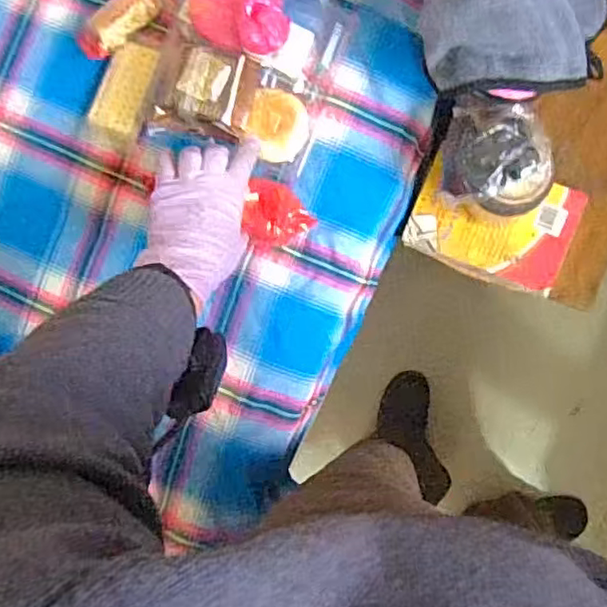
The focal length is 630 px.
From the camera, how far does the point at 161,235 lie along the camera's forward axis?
20.19 inches

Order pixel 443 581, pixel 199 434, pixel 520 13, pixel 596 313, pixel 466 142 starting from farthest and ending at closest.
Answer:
pixel 596 313, pixel 199 434, pixel 466 142, pixel 520 13, pixel 443 581

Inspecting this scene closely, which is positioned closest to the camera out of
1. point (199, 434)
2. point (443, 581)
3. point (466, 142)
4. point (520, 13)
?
point (443, 581)

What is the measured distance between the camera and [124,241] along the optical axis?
2.212 feet

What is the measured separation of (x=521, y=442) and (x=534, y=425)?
0.039m

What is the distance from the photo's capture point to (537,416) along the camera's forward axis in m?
1.127

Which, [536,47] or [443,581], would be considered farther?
[536,47]

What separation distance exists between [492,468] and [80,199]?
844mm

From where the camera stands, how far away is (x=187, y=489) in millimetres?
667

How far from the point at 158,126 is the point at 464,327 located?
0.735 metres

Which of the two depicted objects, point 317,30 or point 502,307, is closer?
point 317,30

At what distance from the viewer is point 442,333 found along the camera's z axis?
115.5 cm

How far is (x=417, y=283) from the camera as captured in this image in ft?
3.788

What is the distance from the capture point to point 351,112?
2.061 ft

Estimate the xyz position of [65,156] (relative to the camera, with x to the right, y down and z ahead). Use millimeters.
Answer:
(-247, -156, 684)

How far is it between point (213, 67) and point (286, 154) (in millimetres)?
104

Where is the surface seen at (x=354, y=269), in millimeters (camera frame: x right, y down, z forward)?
(55, -37, 658)

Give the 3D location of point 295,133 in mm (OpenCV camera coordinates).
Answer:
(-5, -167, 613)

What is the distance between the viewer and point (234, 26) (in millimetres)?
541

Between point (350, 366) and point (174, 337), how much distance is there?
78.6 centimetres

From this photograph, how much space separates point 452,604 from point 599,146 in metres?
0.684

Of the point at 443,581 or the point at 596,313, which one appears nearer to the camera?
the point at 443,581

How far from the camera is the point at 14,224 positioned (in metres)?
0.700
